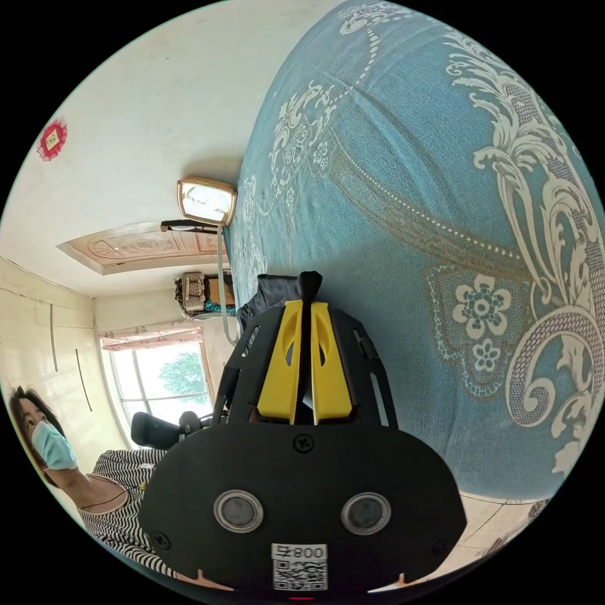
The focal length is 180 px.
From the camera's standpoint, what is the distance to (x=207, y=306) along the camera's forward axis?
1.762 m

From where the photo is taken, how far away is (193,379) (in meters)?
2.166

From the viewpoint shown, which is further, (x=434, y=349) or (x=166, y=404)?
(x=166, y=404)

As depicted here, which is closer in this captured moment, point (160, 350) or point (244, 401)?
point (244, 401)

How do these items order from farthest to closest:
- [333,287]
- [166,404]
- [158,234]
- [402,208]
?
[166,404], [158,234], [333,287], [402,208]

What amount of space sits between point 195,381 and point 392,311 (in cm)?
284.6

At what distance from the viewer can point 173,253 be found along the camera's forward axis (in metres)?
1.290

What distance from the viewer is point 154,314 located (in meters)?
1.869

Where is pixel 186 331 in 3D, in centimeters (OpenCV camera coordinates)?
(-154.5, 30.3, 203.1)

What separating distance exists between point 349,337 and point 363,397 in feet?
0.108

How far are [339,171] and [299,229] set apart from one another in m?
0.090

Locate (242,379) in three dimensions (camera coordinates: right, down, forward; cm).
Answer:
(-2.6, 3.0, 6.9)

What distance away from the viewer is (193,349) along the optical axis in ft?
7.136

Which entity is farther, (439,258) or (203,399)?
(203,399)

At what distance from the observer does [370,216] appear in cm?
11.1

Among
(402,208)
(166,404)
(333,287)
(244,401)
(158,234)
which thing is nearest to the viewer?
(244,401)

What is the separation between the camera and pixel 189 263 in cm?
145.5

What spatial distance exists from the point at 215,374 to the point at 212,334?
1.858 feet

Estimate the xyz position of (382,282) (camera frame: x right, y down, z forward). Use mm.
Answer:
(53, -17, 110)

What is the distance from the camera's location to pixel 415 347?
0.299ft

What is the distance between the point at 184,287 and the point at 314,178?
6.163ft

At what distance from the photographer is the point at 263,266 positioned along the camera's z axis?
1.193 feet

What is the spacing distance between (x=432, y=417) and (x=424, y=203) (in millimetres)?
124
